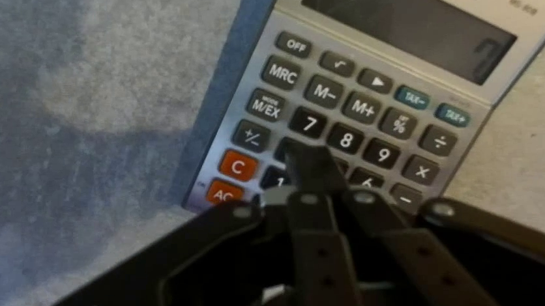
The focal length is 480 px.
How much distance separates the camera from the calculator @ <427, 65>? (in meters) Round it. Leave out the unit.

0.20

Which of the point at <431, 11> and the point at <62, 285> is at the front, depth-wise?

point at <431, 11>

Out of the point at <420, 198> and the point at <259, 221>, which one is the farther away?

point at <420, 198>

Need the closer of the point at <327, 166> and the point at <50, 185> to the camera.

point at <327, 166>

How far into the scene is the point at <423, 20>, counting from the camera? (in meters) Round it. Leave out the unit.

0.19

